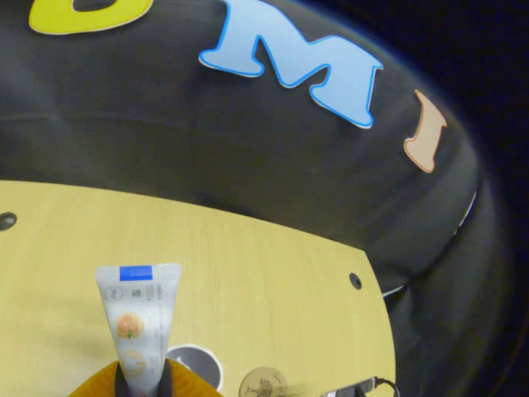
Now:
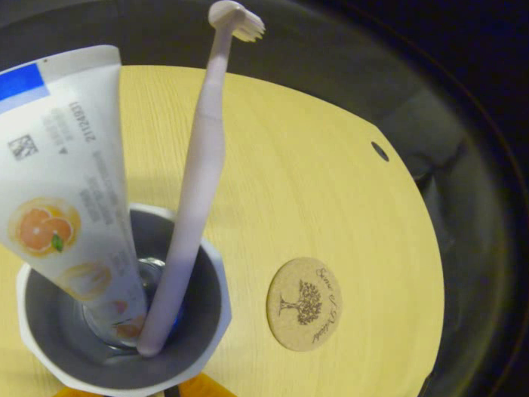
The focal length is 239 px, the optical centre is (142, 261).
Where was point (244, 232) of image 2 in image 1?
[234, 350]
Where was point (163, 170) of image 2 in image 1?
[198, 309]
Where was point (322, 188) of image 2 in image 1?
[293, 321]
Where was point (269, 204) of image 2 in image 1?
[253, 335]
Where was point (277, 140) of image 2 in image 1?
[273, 286]
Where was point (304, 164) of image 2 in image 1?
[286, 304]
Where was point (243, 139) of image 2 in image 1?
[250, 287]
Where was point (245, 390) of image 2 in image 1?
out of view
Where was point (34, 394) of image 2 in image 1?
out of view
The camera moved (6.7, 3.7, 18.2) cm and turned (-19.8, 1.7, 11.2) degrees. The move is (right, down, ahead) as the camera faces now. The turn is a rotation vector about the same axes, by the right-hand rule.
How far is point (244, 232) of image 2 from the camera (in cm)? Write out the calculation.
In image 1: (234, 350)
Lens distortion: too large to triangulate
Depth by eye ≈ 19.5 cm
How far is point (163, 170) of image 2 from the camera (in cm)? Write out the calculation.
In image 1: (198, 309)
Lens distortion: too large to triangulate
Depth by eye ≈ 22.1 cm
